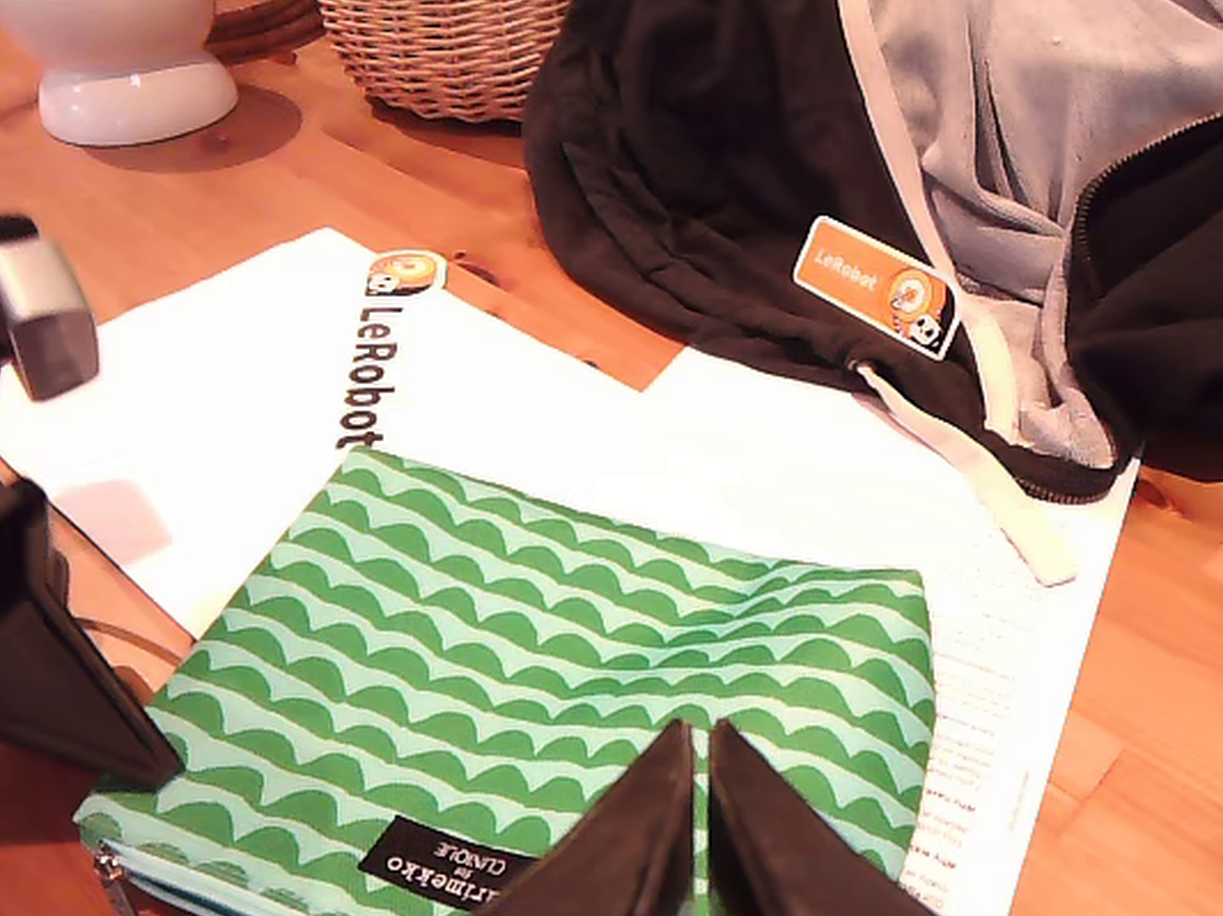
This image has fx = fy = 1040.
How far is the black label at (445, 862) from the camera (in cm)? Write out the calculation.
True size ~ 1.7 cm
Edges: (434, 901), (454, 837)
Size in pixels = sqrt((454 - 434)**2 + (901 - 837)**2) = 67 px
Depth = focal length * true size / size in pixels = 1040 * 1.7 / 67 = 26.4 cm
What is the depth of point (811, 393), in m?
0.47
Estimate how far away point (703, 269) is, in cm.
52.5
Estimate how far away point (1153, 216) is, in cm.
44.9
